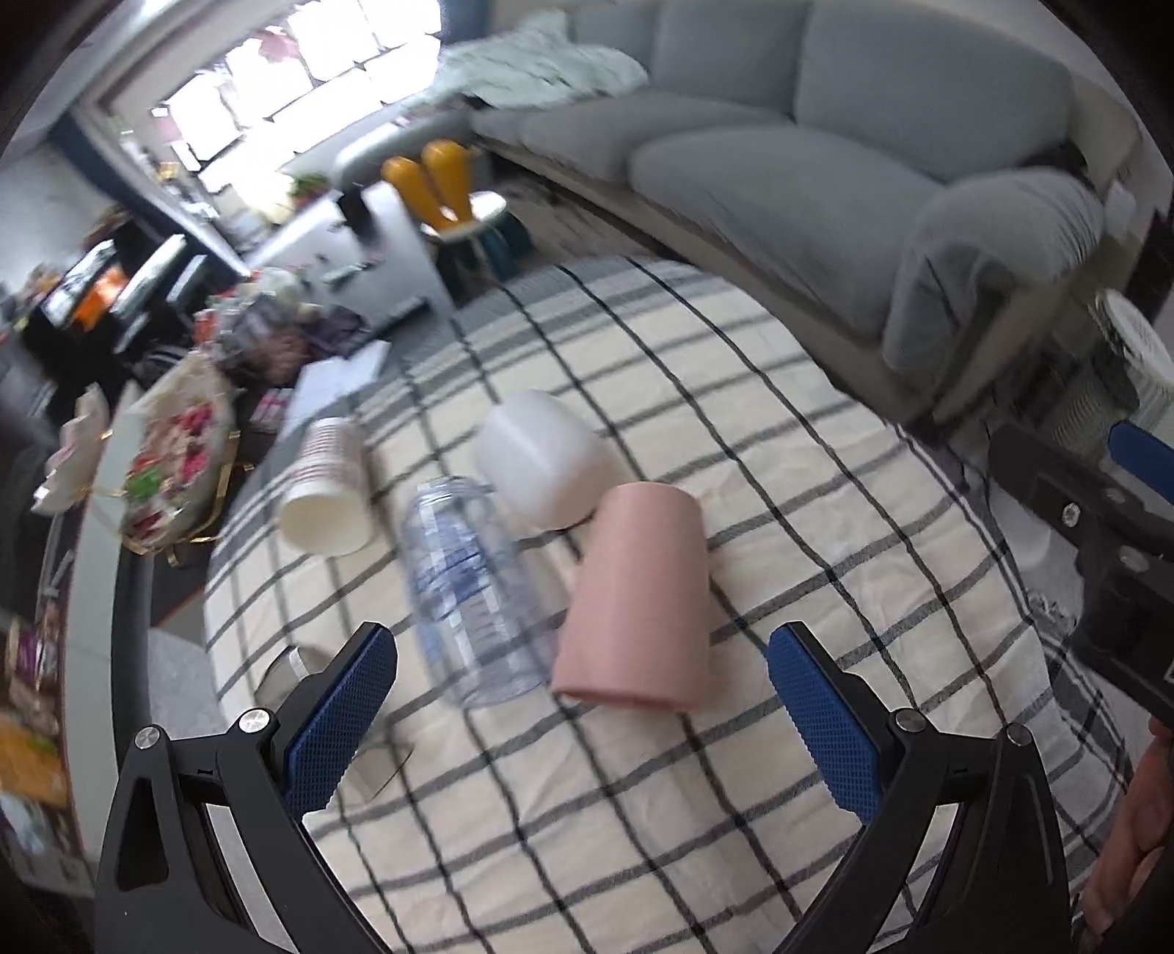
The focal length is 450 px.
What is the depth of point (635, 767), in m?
0.21
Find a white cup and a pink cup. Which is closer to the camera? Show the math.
White cup: pixel (323, 518), depth ~ 28.3 cm
Pink cup: pixel (633, 634), depth ~ 18.4 cm
Comparison: 18.4 < 28.3
Closer to the camera: pink cup
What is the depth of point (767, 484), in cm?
27.4
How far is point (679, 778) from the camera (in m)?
0.20
